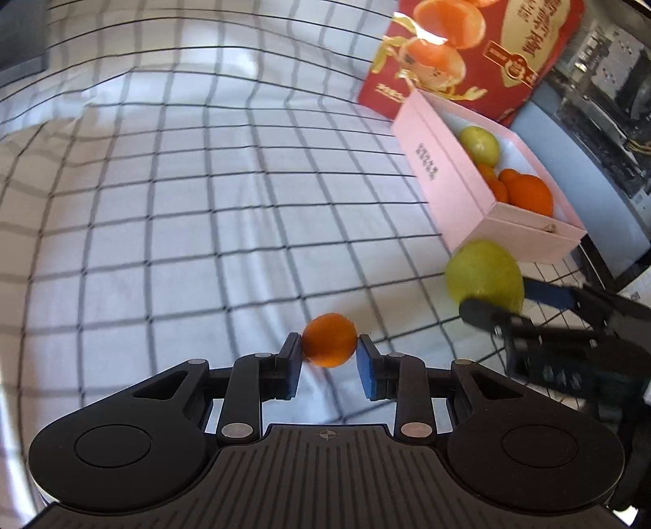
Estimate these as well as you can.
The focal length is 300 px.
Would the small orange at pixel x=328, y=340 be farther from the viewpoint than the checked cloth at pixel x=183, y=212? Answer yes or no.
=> No.
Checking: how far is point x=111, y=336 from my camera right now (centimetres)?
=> 13.9 centimetres.
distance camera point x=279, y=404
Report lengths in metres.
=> 0.150 metres.
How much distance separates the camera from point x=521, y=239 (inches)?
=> 9.8 inches.
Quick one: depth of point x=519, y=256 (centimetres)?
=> 27.8 centimetres.
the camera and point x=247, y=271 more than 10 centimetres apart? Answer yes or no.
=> Yes.
